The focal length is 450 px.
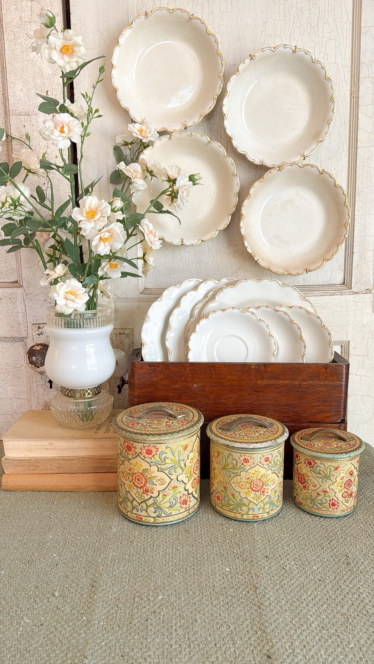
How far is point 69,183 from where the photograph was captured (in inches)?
46.3

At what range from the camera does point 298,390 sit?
0.97m

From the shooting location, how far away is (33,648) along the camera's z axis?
1.93 feet

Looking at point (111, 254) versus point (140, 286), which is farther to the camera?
point (140, 286)

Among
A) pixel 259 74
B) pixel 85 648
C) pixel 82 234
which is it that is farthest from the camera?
pixel 259 74

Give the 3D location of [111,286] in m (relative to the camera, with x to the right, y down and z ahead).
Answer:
(-0.20, -0.12, 1.20)

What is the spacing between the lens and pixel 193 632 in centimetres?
61

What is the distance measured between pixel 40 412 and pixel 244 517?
0.59m

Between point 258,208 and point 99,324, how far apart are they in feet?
1.67

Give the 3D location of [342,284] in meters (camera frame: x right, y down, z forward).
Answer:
(0.42, -0.13, 1.21)

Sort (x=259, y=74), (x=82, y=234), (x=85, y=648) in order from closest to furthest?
(x=85, y=648), (x=82, y=234), (x=259, y=74)

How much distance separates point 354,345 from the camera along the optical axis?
122 cm

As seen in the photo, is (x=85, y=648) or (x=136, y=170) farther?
(x=136, y=170)

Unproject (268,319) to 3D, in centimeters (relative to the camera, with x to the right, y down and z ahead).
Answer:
(19, -3, 107)

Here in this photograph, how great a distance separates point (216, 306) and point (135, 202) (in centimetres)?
33

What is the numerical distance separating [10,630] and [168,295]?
2.37ft

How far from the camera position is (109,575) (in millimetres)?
719

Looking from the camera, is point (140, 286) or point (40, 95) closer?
point (40, 95)

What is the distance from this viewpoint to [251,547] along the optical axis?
79 cm

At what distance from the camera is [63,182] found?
117cm

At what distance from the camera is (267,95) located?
1.12 metres

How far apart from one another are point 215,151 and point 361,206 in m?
0.41

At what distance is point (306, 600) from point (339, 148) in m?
1.02
